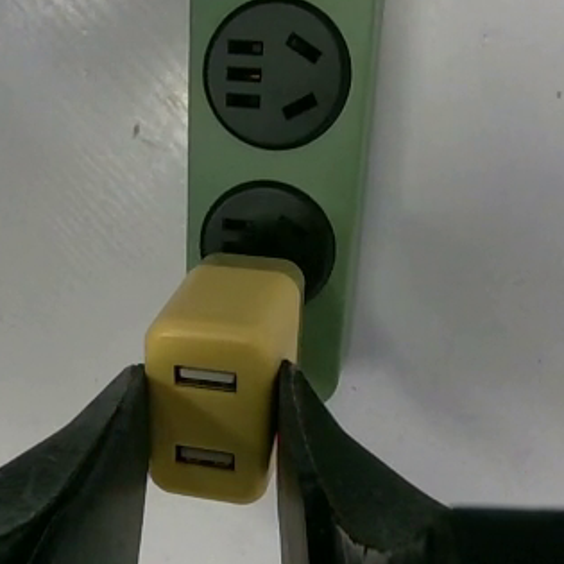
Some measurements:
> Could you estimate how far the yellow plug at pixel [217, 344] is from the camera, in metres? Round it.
Roughly 0.13 m.
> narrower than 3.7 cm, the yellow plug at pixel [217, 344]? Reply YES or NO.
YES.
